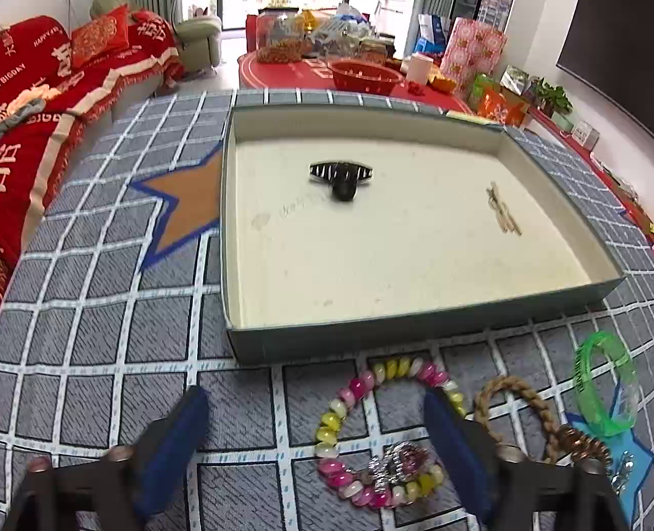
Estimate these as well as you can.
From the lens, point (x=286, y=177) is about 22 cm away.
From the lens, point (x=293, y=213) is about 20 cm away.
As for point (x=547, y=423) and point (x=286, y=74), the farther away is point (x=286, y=74).
The depth of point (x=268, y=193) is 21 cm.
Looking through the camera, point (x=167, y=529) is about 8 cm away.
The z-distance from the camera to point (x=260, y=521) is 9 cm.
